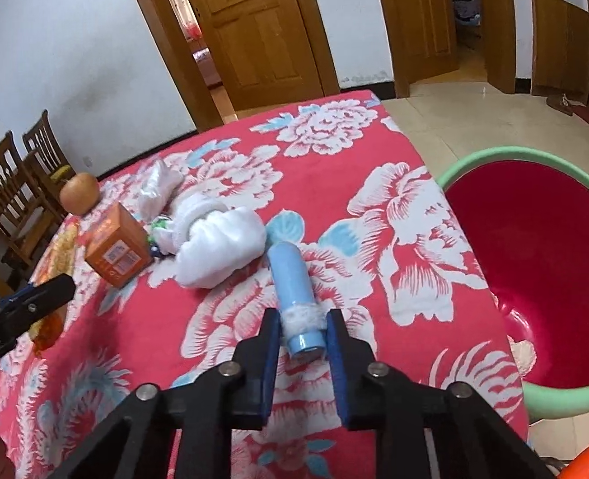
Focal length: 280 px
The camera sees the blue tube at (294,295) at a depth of 125 mm.
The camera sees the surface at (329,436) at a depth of 98 mm.
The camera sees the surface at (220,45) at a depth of 1655 mm.
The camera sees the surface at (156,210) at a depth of 247 mm.
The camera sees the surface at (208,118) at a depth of 1749 mm.
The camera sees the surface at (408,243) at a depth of 156 mm.
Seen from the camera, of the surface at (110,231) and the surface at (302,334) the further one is the surface at (110,231).
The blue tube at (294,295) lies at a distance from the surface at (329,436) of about 68 mm.
